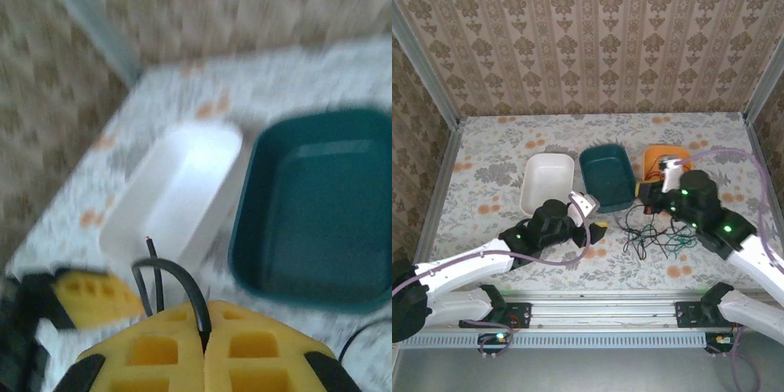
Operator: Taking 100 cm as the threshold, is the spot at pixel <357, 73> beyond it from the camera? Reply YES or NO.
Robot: NO
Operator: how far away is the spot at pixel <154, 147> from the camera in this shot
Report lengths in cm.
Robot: ~51.2 cm
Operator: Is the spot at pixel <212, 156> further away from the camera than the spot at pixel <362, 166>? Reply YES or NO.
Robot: YES
